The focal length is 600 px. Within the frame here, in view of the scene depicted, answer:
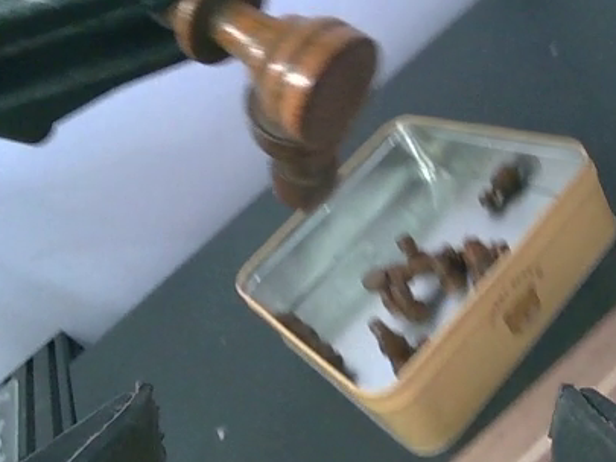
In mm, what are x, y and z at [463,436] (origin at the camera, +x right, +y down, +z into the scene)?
(79, 105, 302)

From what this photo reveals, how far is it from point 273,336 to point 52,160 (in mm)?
326

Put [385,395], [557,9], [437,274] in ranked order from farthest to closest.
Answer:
[557,9] > [437,274] > [385,395]

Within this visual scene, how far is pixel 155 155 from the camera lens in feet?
2.16

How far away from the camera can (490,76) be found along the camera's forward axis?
0.54 metres

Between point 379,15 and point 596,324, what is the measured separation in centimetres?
51.9

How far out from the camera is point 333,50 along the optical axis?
0.237 ft

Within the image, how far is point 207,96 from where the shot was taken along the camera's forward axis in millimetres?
661

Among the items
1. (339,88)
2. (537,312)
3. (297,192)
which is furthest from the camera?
(537,312)

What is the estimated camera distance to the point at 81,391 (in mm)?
561

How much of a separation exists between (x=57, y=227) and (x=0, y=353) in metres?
0.15

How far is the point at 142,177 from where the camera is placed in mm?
661

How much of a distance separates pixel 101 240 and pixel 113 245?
0.01 m

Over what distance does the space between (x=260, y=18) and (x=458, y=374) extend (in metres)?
0.25

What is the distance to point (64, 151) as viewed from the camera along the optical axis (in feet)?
2.04

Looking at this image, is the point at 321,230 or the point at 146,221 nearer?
the point at 321,230

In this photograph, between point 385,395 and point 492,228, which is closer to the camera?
point 385,395

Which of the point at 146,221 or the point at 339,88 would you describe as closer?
the point at 339,88

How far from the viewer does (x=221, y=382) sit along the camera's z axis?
0.45m

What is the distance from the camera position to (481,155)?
0.41 metres

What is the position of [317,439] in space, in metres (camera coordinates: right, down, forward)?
(0.006, 0.124, 0.357)

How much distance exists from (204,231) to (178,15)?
634mm

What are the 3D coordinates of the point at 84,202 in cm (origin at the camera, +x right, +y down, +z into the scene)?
(-23.8, -3.0, 64.6)
